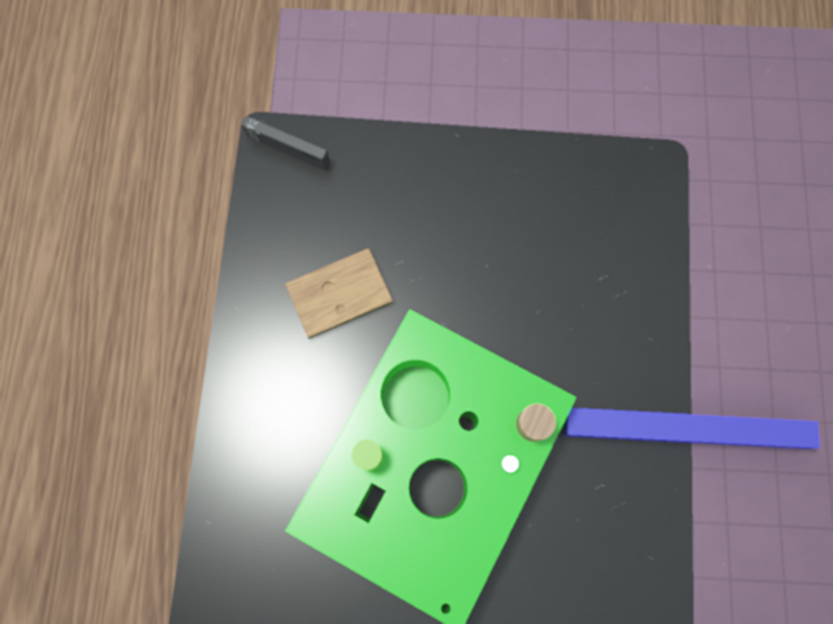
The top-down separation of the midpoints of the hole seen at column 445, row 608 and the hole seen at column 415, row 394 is 16 centimetres.
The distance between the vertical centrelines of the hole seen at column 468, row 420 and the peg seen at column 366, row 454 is 8 centimetres.
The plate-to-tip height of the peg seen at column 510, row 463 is 1 centimetre.
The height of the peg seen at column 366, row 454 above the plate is 3 centimetres.
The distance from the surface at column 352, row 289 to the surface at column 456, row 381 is 13 centimetres.
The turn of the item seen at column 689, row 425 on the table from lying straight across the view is 3 degrees.
